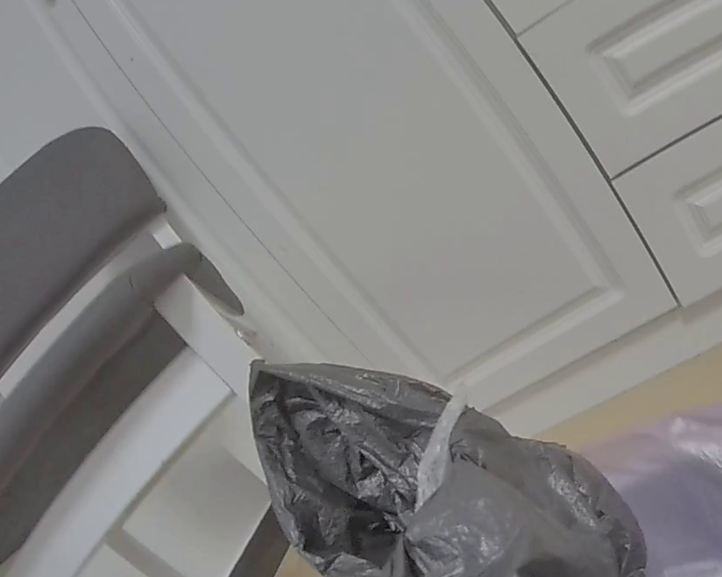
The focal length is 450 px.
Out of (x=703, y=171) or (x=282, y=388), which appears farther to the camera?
(x=703, y=171)

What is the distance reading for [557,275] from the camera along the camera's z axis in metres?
0.513

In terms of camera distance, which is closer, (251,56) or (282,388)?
(282,388)

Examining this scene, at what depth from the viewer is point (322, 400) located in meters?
0.092

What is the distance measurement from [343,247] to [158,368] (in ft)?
1.165

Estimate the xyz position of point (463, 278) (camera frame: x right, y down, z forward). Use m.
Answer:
(0.124, -0.014, 0.564)

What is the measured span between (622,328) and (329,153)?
0.419 meters

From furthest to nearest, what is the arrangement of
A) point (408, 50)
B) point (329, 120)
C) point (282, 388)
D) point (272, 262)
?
1. point (272, 262)
2. point (329, 120)
3. point (408, 50)
4. point (282, 388)

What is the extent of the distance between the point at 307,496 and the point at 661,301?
528 millimetres

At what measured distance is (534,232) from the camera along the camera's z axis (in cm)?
50.6

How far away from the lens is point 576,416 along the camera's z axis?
0.585 metres

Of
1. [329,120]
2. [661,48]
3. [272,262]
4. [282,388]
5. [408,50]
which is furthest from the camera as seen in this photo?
[272,262]

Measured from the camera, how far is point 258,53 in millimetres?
561

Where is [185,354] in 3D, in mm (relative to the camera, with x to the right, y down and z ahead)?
(-107, 35, 284)

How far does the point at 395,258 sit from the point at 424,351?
134mm

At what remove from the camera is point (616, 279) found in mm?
484

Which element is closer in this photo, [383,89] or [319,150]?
[383,89]

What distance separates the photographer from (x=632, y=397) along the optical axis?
1.708ft

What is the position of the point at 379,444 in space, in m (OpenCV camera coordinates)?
(0.003, 0.029, 0.084)

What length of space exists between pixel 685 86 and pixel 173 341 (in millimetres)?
500

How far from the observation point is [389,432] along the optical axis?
8.4 cm

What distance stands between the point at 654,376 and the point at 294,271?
512 millimetres

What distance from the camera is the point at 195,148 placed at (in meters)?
0.641
